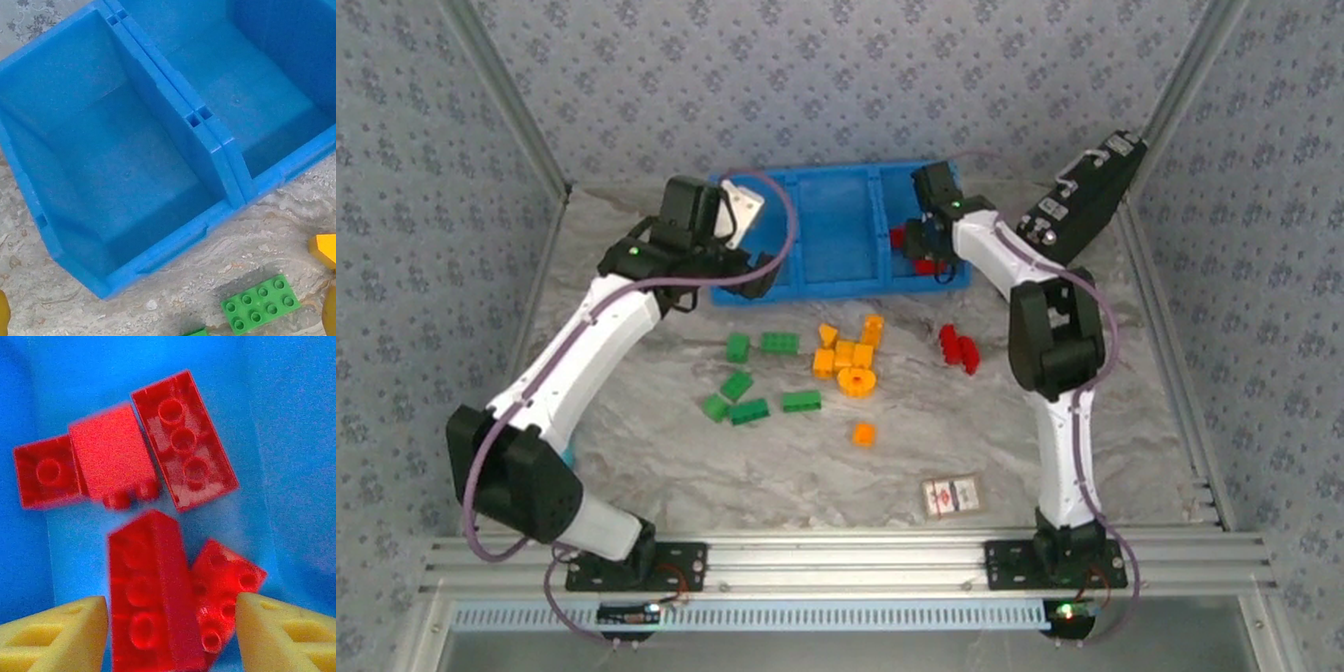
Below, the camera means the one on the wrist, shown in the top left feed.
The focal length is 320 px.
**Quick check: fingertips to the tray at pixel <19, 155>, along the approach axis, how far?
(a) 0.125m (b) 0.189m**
(b)

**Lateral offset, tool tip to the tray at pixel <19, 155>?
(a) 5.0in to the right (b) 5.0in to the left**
(b)

